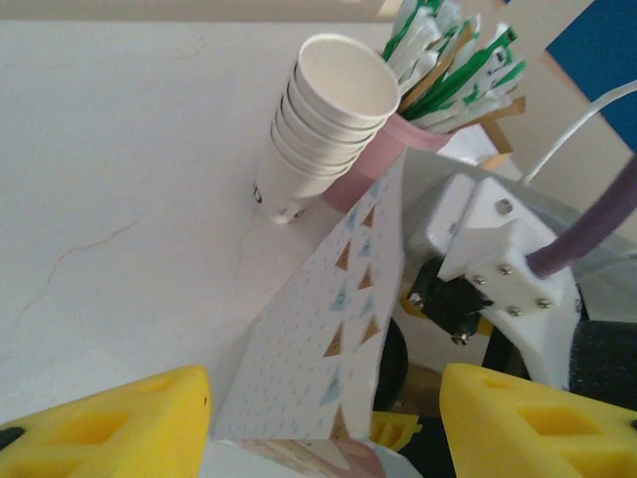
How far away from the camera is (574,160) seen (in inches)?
26.83

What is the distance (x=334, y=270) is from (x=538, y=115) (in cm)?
68.9

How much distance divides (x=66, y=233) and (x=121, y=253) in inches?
1.98

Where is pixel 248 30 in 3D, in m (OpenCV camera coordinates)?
(-0.106, -0.312, 0.584)

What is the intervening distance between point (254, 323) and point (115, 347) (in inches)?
4.67

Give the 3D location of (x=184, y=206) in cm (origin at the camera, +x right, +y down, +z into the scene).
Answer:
(-14.0, -3.3, 40.8)

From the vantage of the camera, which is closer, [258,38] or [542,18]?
[258,38]

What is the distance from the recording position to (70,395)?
0.297 metres

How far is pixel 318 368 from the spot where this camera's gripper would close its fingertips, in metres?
0.061

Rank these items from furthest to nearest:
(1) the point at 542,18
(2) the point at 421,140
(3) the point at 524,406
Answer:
(1) the point at 542,18, (2) the point at 421,140, (3) the point at 524,406

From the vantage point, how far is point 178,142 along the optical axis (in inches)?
17.40

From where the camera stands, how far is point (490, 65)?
0.341 meters

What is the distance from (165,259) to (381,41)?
1.902 feet

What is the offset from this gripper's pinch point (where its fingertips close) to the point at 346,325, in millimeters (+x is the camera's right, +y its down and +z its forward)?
(9, -3, 50)

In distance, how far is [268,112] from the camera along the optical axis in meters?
0.521

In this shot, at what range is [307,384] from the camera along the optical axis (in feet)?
0.516

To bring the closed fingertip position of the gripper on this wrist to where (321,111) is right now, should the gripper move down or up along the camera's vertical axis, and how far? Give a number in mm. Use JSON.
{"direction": "up", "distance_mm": 130}

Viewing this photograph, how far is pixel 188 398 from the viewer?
80 millimetres

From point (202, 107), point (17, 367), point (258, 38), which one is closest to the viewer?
point (17, 367)

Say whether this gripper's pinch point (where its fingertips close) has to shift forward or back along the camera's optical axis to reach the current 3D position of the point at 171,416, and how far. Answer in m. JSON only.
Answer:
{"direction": "back", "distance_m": 0.021}

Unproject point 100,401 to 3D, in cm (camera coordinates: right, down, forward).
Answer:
(-4.1, 3.1, 7.3)

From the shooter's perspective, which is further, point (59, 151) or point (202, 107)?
point (202, 107)

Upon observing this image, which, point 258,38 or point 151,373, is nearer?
point 151,373

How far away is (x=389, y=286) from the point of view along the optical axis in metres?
0.122

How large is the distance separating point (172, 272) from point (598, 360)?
0.334 m

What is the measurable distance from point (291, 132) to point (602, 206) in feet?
0.862

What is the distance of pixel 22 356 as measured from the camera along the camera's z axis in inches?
11.68
